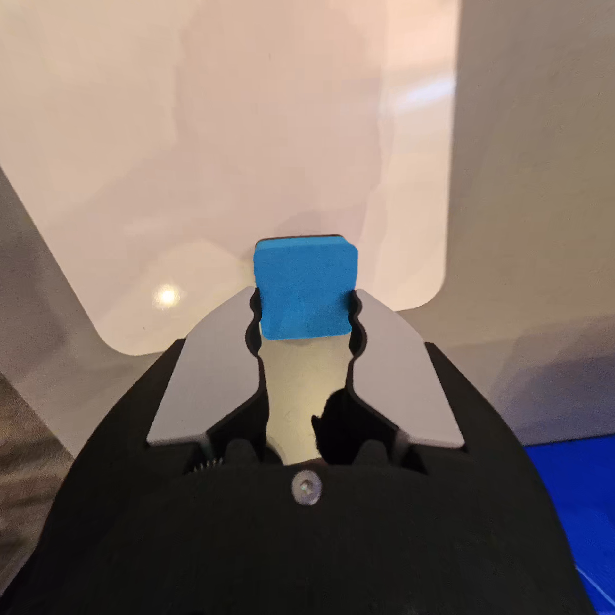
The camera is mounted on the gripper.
measured depth of the whiteboard at column 216, row 133 (mm) = 130
pixel column 551, row 159 depth estimate (mm) = 140
depth of pixel column 413, row 58 (mm) = 121
measured distance the whiteboard at column 216, row 133 to the blue square foam eraser at column 304, row 286 (mm) = 89
farther of pixel column 483, row 202 and the blue square foam eraser at column 304, row 286 = pixel column 483, row 202
distant one of pixel column 293, row 292, pixel column 405, row 361 = pixel column 293, row 292
pixel column 551, row 159 ↔ pixel column 405, row 361 distance (mm) = 151
